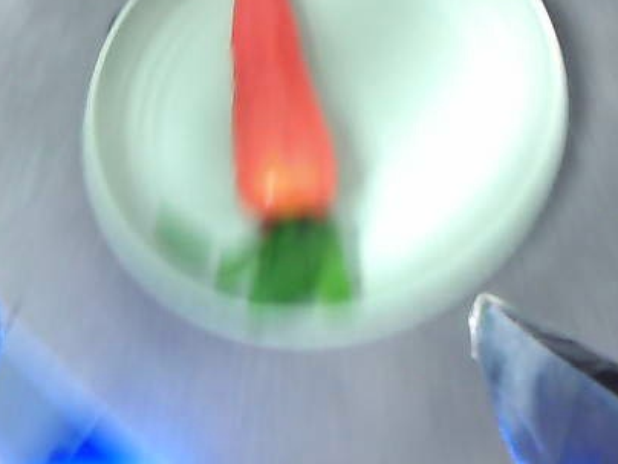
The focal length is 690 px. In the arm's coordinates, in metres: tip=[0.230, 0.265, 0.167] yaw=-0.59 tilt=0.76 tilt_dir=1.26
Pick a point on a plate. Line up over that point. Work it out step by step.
Plate: at (444, 92)
Spot straight below the gripper: (337, 379)
Error right in the image: about 0.052 m
Error up in the image: about 0.117 m
Image right, in the arm's axes = (cos(yaw), sin(yaw)) = (cos(-0.59), sin(-0.59)) = (0.831, -0.556)
Image up, in the arm's axes = (-sin(yaw), cos(yaw)) = (0.556, 0.831)
Move = error right * image right + error up * image up = 0.052 * (0.831, -0.556) + 0.117 * (0.556, 0.831) = (0.108, 0.068) m
New position = tip + move = (0.230, 0.265) + (0.108, 0.068) = (0.338, 0.333) m
Length of the move = sqrt(0.108^2 + 0.068^2) = 0.128 m
Lined up already (within 0.02 m)? 0.128 >= 0.02, so no
